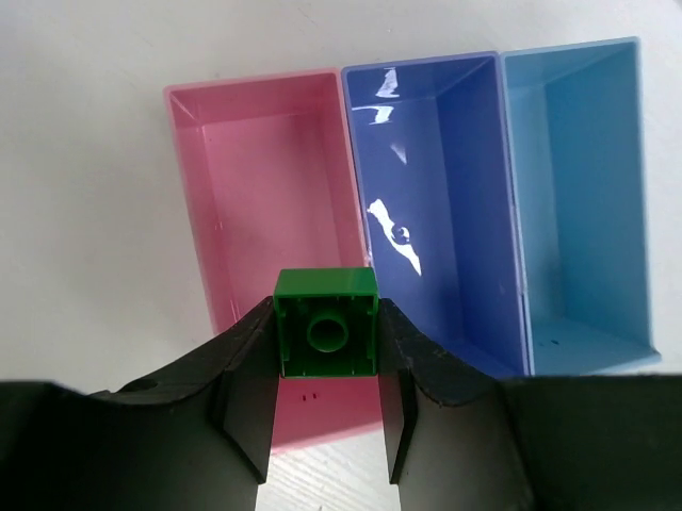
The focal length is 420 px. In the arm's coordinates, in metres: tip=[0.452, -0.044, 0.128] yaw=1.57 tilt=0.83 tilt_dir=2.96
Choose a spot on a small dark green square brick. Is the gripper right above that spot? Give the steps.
Small dark green square brick: at (327, 306)
Going straight down, the gripper lands at: (327, 306)
Error right in the image ≈ -0.002 m
Error up in the image ≈ 0.003 m
Image right, in the arm's axes = (cos(yaw), sin(yaw)) = (cos(1.57), sin(1.57)) = (0.001, 1.000)
Image up, in the arm's axes = (-sin(yaw), cos(yaw)) = (-1.000, 0.001)
Move = error right · image right + error up · image up = -0.002 · (0.001, 1.000) + 0.003 · (-1.000, 0.001) = (-0.003, -0.002) m
Target = tip + move = (0.452, -0.044) + (-0.003, -0.002) = (0.449, -0.046) m
Distance to move = √((-0.003)² + (-0.002)²) = 0.004 m
Lined up (within 0.02 m)? 0.004 < 0.02, so yes
